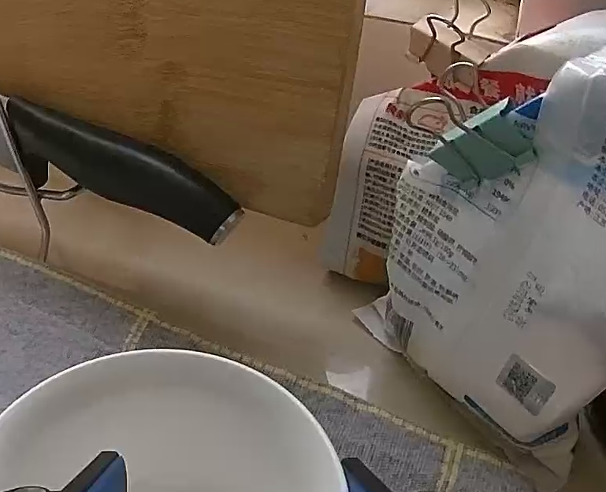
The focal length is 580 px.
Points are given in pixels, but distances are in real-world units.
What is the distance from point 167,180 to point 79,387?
0.10 metres

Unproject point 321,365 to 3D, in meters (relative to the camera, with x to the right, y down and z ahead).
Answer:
(0.008, 0.050, 0.243)

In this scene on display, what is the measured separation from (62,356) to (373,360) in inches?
5.40

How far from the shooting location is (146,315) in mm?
261

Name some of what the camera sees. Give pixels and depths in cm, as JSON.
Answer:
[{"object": "knife", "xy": [109, 163], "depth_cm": 23.5}, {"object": "white bowl", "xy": [220, 470], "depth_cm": 15.1}]

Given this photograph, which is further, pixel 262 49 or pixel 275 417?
pixel 262 49

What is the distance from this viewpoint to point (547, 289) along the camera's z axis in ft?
0.59

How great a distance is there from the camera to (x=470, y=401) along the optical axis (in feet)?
0.69

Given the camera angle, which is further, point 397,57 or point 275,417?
point 397,57

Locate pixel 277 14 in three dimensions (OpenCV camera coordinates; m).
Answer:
(-0.008, -0.088, 0.211)

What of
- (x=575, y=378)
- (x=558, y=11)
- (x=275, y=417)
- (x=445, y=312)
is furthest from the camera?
(x=558, y=11)

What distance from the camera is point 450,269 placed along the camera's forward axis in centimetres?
20.6

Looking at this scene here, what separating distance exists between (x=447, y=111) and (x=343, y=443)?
0.14 m

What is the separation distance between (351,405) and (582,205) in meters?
0.12

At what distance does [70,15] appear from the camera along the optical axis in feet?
0.80

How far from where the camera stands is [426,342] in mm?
223

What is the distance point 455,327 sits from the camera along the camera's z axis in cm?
20.8

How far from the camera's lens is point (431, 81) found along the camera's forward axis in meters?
0.25
